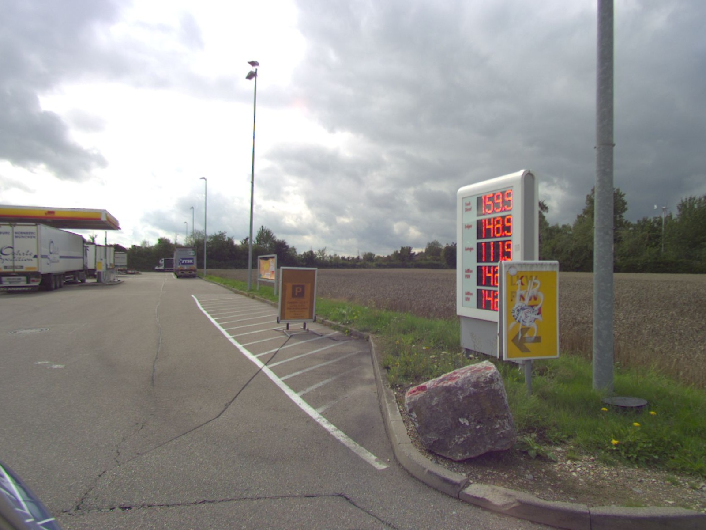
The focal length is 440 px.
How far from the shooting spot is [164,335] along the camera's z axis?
964cm

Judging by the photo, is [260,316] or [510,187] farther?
[260,316]

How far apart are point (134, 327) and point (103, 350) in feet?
10.1

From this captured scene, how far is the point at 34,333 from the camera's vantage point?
33.6 feet

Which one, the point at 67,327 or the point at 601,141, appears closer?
the point at 601,141

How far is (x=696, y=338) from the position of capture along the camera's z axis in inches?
267

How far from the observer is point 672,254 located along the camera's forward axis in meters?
56.2

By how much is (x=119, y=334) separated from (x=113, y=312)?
18.2 feet

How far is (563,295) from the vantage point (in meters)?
4.51

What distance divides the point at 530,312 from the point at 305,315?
21.5ft

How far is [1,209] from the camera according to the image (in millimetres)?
32098

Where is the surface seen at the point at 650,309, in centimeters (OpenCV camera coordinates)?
(632, 93, 927)

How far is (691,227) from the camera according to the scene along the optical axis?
54.1 m

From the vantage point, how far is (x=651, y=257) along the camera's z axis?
2233 inches

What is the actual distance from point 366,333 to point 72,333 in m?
6.65

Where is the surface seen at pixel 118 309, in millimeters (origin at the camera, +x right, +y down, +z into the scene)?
(-8270, 1531, 15684)

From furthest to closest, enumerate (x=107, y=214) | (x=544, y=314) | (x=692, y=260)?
1. (x=692, y=260)
2. (x=107, y=214)
3. (x=544, y=314)

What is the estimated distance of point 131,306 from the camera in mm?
16819

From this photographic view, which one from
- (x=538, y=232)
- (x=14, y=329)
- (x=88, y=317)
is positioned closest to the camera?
(x=538, y=232)

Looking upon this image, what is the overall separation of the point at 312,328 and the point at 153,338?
370cm

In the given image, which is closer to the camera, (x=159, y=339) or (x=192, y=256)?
(x=159, y=339)

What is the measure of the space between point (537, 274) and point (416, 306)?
7.28 m

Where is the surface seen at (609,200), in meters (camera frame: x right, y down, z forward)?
(2.66, -0.65, 4.51)
